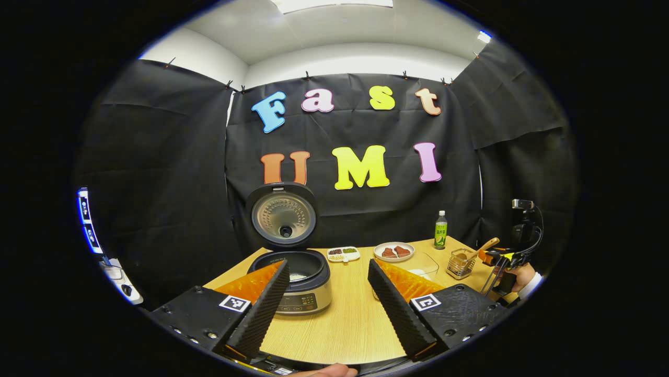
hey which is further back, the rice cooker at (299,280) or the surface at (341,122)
The surface at (341,122) is more distant.
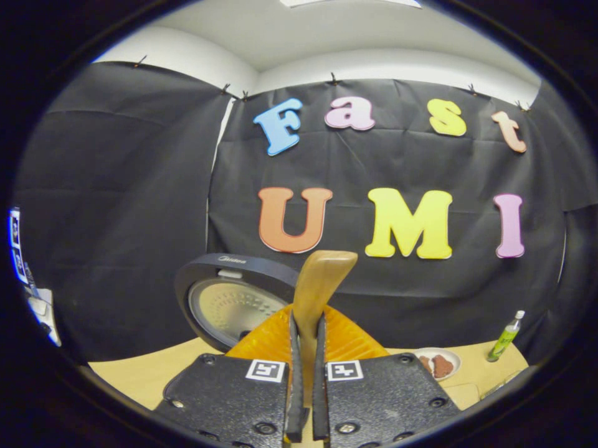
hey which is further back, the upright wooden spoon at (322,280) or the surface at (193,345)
The surface at (193,345) is more distant.
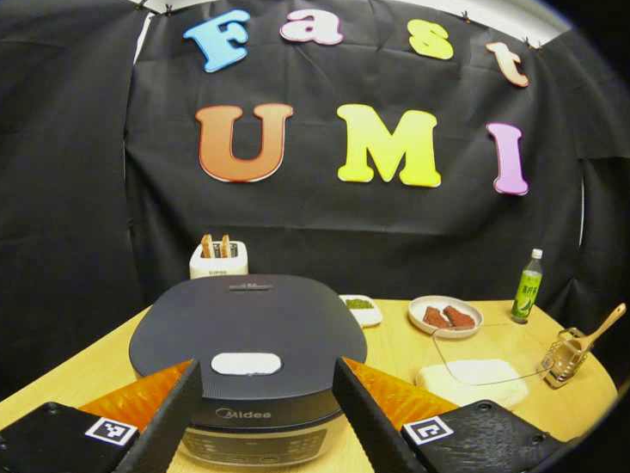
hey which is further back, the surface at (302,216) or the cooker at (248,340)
The surface at (302,216) is more distant.
